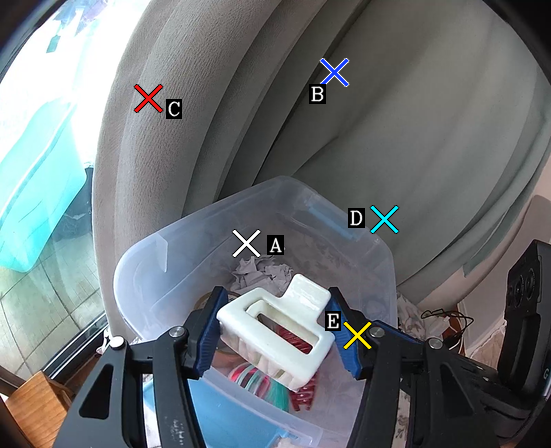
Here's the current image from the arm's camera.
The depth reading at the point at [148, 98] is 0.102 m.
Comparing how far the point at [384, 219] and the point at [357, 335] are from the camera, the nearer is the point at [357, 335].
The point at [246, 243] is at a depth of 0.305 m.
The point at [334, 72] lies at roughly 0.308 m from the camera.
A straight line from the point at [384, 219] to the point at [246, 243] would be 0.330 m long.
